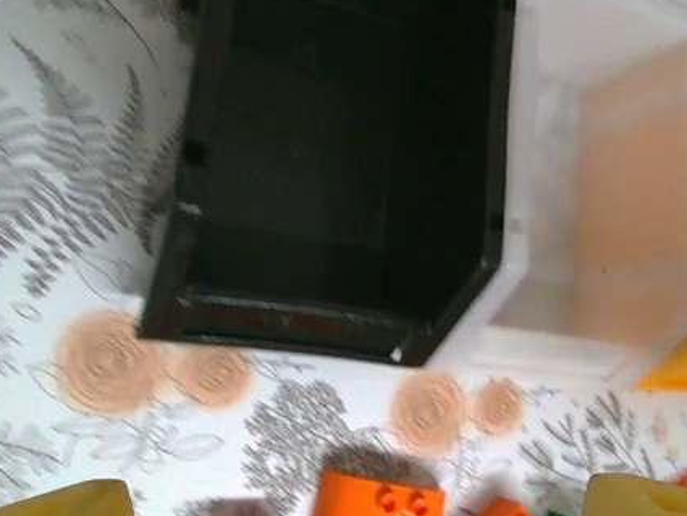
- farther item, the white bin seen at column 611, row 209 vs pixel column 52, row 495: The white bin seen at column 611, row 209.
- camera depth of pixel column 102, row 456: 23.9 centimetres.
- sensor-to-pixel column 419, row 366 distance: 26.5 centimetres.
